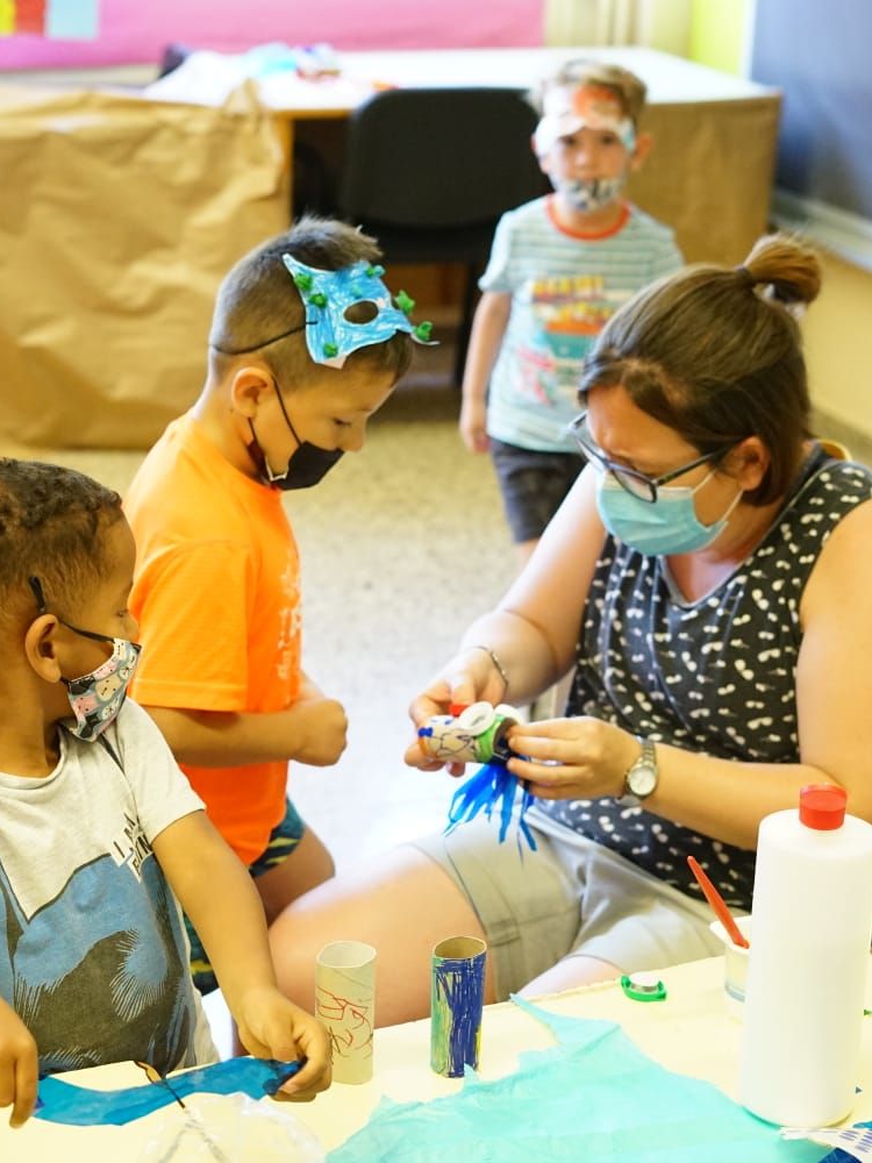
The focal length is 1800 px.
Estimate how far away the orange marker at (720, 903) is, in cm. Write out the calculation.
Edge pixels: (688, 856), (745, 950)
Physical size parallel to the image plane ≈ 8.9 cm
Size in pixels = √((745 - 688)² + (950 - 856)²) = 110 px
Distance = focal length × physical size / size in pixels = 1800 × 8.9 / 110 = 145.6 cm
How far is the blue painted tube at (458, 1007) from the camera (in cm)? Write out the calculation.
Edge pixels: (459, 936), (457, 1077)
Physical size parallel to the image plane ≈ 10.7 cm
Size in pixels = √((459 - 457)² + (1077 - 936)²) = 141 px
Distance = focal length × physical size / size in pixels = 1800 × 10.7 / 141 = 136.6 cm
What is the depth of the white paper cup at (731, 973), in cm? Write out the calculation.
Edge pixels: (737, 917), (737, 1020)
Physical size parallel to the image plane ≈ 8.3 cm
Size in pixels = 1020 - 917 = 103 px
Distance = focal length × physical size / size in pixels = 1800 × 8.3 / 103 = 145.0 cm
